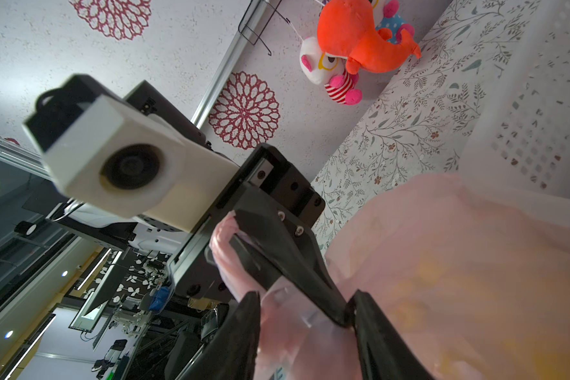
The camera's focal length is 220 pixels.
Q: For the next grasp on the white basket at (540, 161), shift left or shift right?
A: From what I can see, right.
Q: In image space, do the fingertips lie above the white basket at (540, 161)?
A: No.
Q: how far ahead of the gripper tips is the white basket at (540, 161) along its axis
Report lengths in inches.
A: Approx. 5.5 inches.
